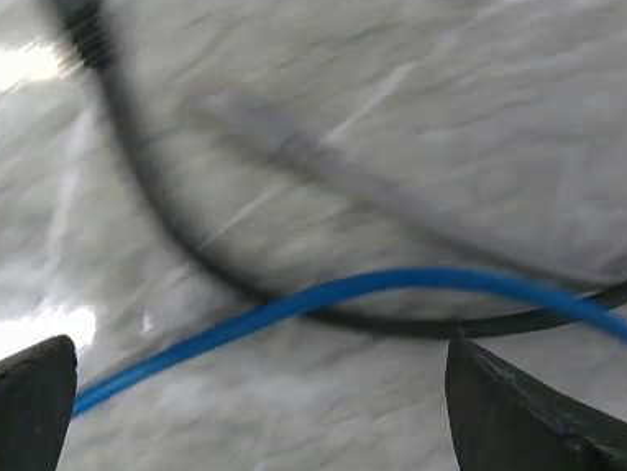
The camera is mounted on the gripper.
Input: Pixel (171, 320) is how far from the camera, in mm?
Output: 194
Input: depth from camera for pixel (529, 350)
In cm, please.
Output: 20.9
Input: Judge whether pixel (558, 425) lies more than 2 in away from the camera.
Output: Yes
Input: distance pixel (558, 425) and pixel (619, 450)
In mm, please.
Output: 10
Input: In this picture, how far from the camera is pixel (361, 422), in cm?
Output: 20.7
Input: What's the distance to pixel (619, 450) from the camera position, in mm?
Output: 84
